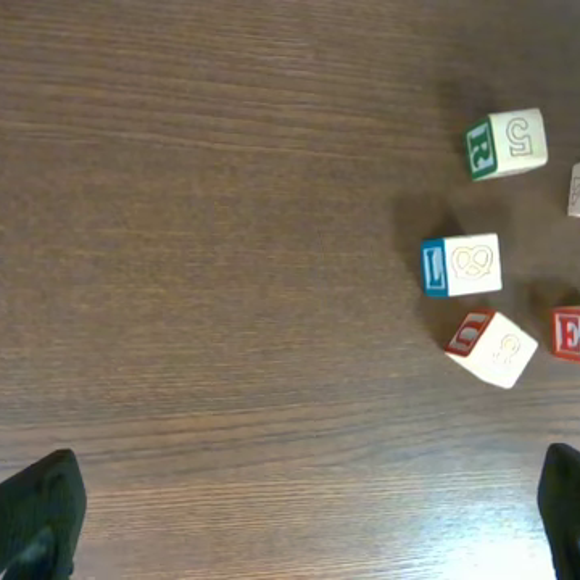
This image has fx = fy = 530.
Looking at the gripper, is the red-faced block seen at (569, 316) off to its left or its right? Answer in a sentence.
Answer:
The red-faced block seen at (569, 316) lies to the gripper's right.
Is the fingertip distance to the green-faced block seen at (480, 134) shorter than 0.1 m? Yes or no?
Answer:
No.
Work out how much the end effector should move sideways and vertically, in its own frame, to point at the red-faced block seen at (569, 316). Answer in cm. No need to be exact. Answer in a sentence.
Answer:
The sideways and vertical offset from the gripper's axis to the red-faced block seen at (569, 316) is 15 cm to the right and 7 cm down.
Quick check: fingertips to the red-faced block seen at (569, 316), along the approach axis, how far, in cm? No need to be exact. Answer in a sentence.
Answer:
Moving straight along its axis, the tool tip reaches the level of the red-faced block seen at (569, 316) after 19 cm.
